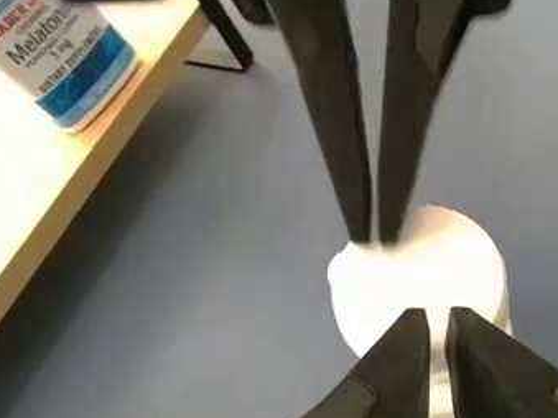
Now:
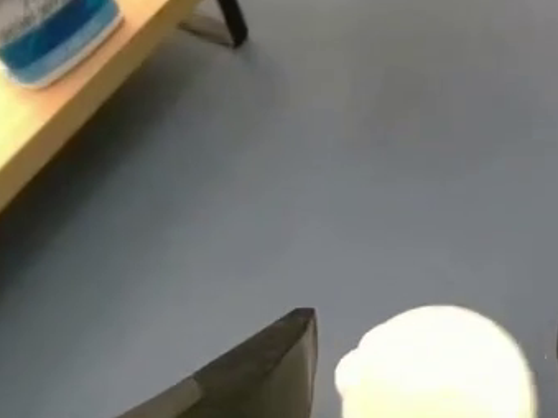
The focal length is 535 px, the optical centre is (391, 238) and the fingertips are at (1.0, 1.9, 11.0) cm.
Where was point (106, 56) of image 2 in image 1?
[129, 94]
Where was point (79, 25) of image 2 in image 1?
[103, 70]
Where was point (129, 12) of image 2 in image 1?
[143, 53]
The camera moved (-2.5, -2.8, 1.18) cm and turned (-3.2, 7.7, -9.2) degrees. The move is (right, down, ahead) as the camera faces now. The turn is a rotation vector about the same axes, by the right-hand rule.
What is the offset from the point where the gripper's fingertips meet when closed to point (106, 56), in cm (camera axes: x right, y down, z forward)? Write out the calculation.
In image 1: (129, 94)
Lens distortion: small
Corrected for the turn = (129, 94) rotated by (3.2, -7.7, 9.2) degrees = (59, -2)
Parallax in y = -2 - 56 = -58 px
Pixels from centre = -2 - 238 = -240 px
Depth = (focal length * move down - pixels from centre * move ahead) / parallax = (535 * (-2.8) - (-240) * 1.18) / (-58) = (-1498 - (-283.2)) / (-58) = -1214.8 / (-58) = 20.9 cm
Right of the camera = (x - centre x) * depth / focal length = (106 - 391) * 20.9 / 535 = -11.1 cm
Down from the camera = (y - centre y) * depth / focal length = (56 - 238) * 20.9 / 535 = -7.1 cm
Offset = (right, down, depth) - fingertips = (-11.1, -7.1, 20.9) - (1.0, 1.9, 11.0) = (-12.1, -9.0, 9.9) cm
Between the fingers? no
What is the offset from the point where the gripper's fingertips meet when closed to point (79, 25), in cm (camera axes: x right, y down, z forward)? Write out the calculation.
In image 1: (103, 70)
Lens distortion: small
Corrected for the turn = (103, 70) rotated by (3.2, -7.7, 9.2) degrees = (32, -35)
Parallax in y = -35 - 25 = -60 px
Pixels from centre = -35 - 238 = -273 px
Depth = (focal length * move down - pixels from centre * move ahead) / parallax = (535 * (-2.8) - (-273) * 1.18) / (-60) = (-1498 - (-322.14)) / (-60) = -1175.86 / (-60) = 19.6 cm
Right of the camera ~ -11.5 cm
Down from the camera ~ -8.0 cm
Offset = (right, down, depth) - fingertips = (-11.5, -8.0, 19.6) - (1.0, 1.9, 11.0) = (-12.5, -9.9, 8.6) cm
Between the fingers? no
